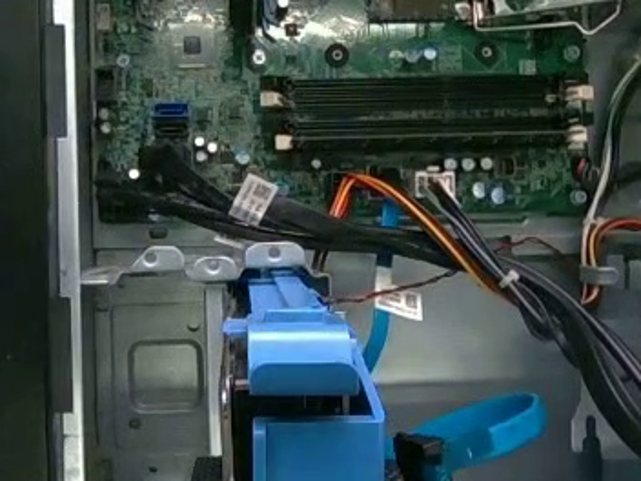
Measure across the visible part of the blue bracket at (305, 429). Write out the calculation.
Real span ≈ 2.1 cm
Edge pixels: (251, 436), (383, 421)
Apparent span = √((383 - 251)² + (436 - 421)²) = 133 px
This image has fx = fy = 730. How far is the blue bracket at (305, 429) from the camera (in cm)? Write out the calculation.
Depth = focal length × real span / apparent span = 730 × 2.1 / 133 = 11.5 cm
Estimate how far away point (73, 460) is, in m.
0.200
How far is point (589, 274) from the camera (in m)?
0.336
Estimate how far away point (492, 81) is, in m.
0.354
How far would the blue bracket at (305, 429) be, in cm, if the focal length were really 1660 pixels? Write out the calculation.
Depth = focal length × real span / apparent span = 1660 × 2.1 / 133 = 26.2 cm
